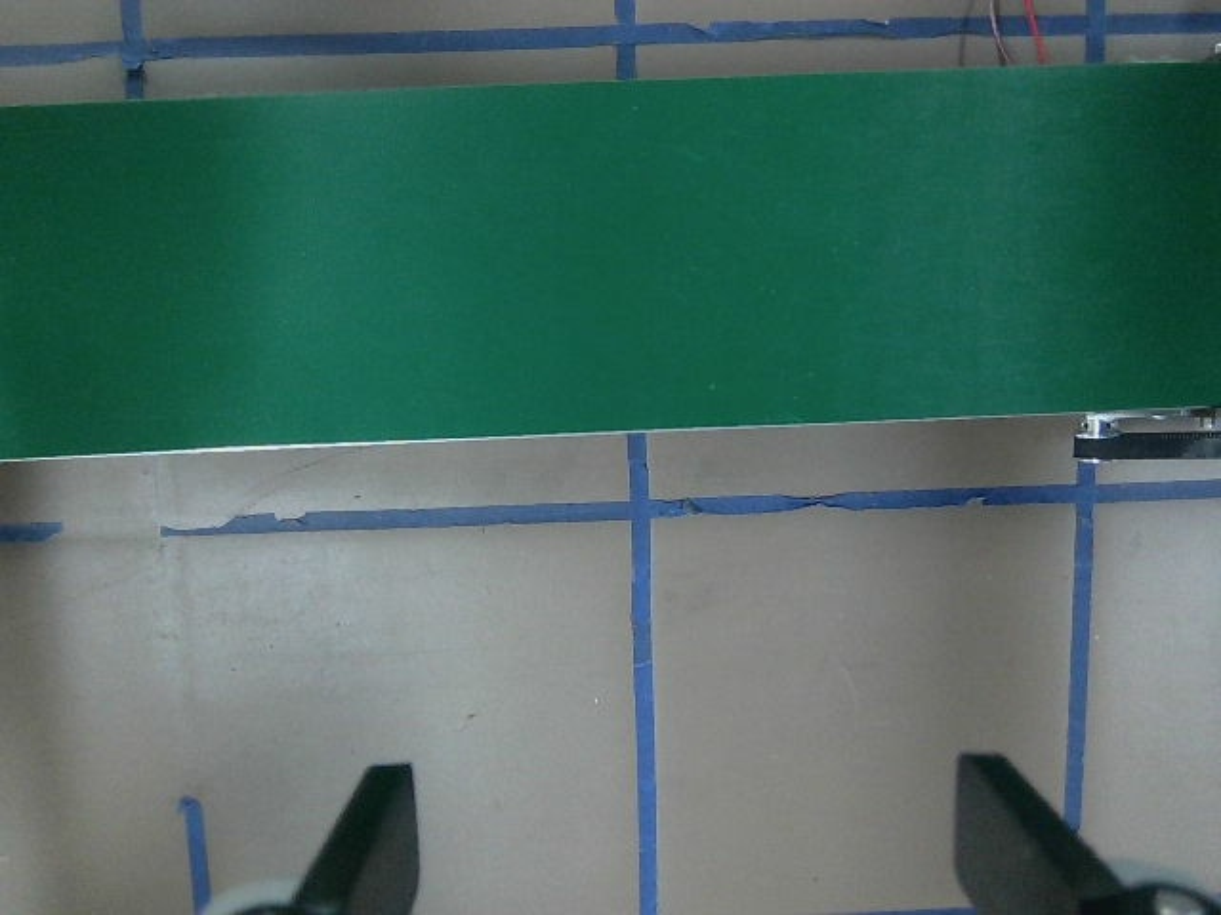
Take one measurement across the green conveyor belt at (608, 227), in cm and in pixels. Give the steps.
Real span ≈ 14.8 cm
Opposite edges: (602, 84), (617, 430)
Span in pixels = sqrt((617 - 602)^2 + (430 - 84)^2) = 346 px
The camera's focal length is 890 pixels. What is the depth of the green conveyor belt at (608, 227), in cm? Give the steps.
Depth = focal length * real span / span in pixels = 890 * 14.8 / 346 = 38.1 cm
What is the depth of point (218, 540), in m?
0.466
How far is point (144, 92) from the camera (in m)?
0.439
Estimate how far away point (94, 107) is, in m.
0.376
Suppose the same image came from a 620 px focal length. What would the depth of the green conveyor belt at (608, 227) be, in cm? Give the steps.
Depth = focal length * real span / span in pixels = 620 * 14.8 / 346 = 26.5 cm
